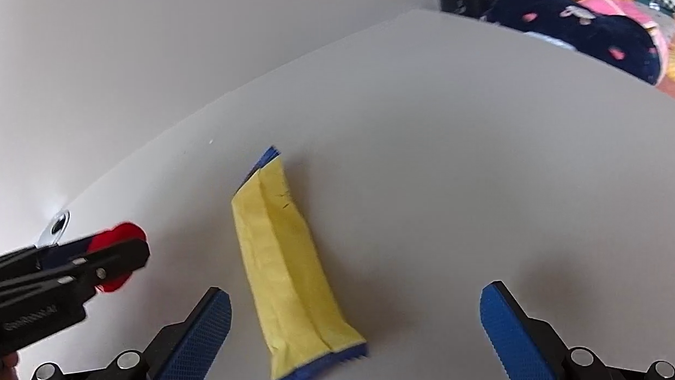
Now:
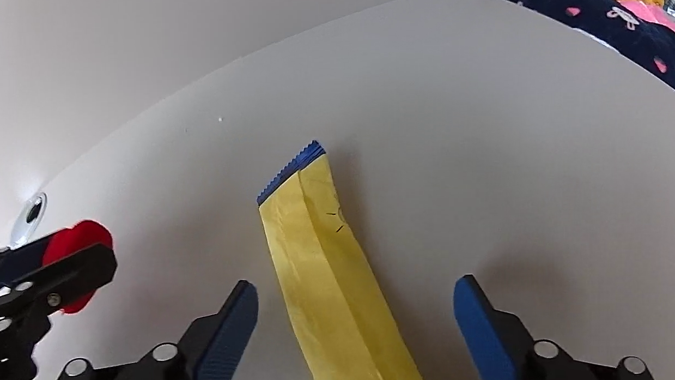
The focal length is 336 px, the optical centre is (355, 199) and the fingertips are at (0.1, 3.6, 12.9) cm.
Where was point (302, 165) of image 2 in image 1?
[262, 165]
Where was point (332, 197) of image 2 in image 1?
[281, 184]
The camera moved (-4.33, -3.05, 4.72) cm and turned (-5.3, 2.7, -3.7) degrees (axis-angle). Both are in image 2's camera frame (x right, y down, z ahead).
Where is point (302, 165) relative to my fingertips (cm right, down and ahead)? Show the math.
In image 1: (262, 165)
Lens distortion: small
With the camera's turn undone = (262, 165) rotated by (5.3, -2.7, 3.7) degrees = (247, 126)
Parallax in x = 247 - 302 = -55 px
Pixels from centre = 247 - 355 = -108 px
Depth = (focal length · move right - pixels from centre · move ahead) / parallax = (336 · (-4.33) - (-108) · 4.72) / (-55) = (-1454.88 - (-509.76)) / (-55) = -945.12 / (-55) = 17.2 cm
Right of the camera = (x - centre x) · depth / focal length = (302 - 355) · 17.2 / 336 = -2.7 cm
Down from the camera = (y - centre y) · depth / focal length = (165 - 199) · 17.2 / 336 = -1.7 cm
Offset = (right, down, depth) - fingertips = (-2.7, -1.7, 17.2) - (0.1, 3.6, 12.9) = (-2.8, -5.3, 4.3) cm
Between the fingers? no
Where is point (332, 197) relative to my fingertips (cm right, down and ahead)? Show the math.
In image 1: (281, 184)
Lens distortion: small
With the camera's turn undone = (281, 184) rotated by (5.3, -2.7, 3.7) degrees = (266, 147)
Parallax in x = 266 - 332 = -66 px
Pixels from centre = 266 - 355 = -89 px
Depth = (focal length · move right - pixels from centre · move ahead) / parallax = (336 · (-4.33) - (-89) · 4.72) / (-66) = (-1454.88 - (-420.08)) / (-66) = -1034.8 / (-66) = 15.7 cm
Right of the camera = (x - centre x) · depth / focal length = (332 - 355) · 15.7 / 336 = -1.1 cm
Down from the camera = (y - centre y) · depth / focal length = (197 - 199) · 15.7 / 336 = -0.1 cm
Offset = (right, down, depth) - fingertips = (-1.1, -0.1, 15.7) - (0.1, 3.6, 12.9) = (-1.2, -3.7, 2.8) cm
Between the fingers? no
